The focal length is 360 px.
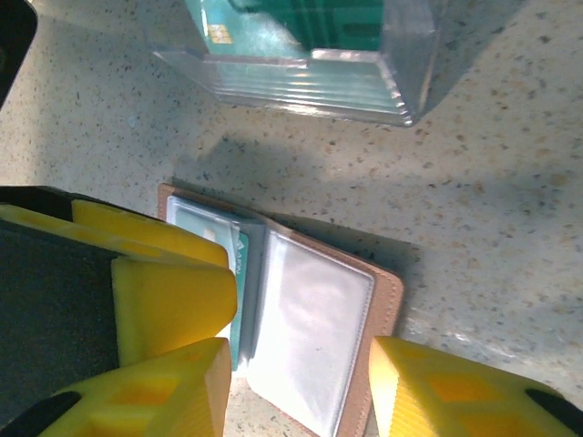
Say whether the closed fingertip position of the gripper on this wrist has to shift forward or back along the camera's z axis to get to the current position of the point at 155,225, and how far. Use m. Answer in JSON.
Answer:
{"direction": "forward", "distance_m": 0.045}

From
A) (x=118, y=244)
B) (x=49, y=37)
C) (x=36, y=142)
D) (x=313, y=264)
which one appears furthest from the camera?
(x=36, y=142)

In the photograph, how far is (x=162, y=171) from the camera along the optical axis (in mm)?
224

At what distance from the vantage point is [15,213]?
0.09 m

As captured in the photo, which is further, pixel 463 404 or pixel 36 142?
pixel 36 142

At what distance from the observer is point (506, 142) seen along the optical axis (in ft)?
0.41

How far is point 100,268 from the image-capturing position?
74 millimetres

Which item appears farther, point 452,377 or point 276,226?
point 276,226

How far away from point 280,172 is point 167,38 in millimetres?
104

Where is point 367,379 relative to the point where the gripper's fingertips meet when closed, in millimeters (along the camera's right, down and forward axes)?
(32, 36, 67)

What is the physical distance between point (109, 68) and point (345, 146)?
6.94 inches

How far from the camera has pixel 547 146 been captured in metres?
0.12

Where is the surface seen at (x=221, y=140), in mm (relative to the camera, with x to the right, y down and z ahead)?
(-38, -44, 193)

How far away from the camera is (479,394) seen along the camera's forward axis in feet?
0.22

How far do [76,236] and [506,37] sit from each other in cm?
14.2

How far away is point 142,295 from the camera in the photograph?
3.06 inches

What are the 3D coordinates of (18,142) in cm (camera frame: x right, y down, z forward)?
(-25.2, -7.3, 32.4)

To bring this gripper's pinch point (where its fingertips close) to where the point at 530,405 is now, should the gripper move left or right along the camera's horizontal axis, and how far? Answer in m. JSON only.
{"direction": "right", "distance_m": 0.038}

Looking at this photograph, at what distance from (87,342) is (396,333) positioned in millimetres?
127

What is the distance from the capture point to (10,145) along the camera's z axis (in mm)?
335

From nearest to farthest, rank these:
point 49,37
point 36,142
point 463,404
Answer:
point 463,404
point 49,37
point 36,142

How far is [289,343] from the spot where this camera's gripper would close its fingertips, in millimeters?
94

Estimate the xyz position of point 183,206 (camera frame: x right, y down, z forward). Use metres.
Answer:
(-0.061, -0.009, 0.200)

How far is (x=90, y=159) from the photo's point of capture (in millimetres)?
265

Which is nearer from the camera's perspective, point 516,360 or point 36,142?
point 516,360

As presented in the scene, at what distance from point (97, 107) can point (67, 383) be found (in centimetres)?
22.7

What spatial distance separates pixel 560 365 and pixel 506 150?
8.1 cm
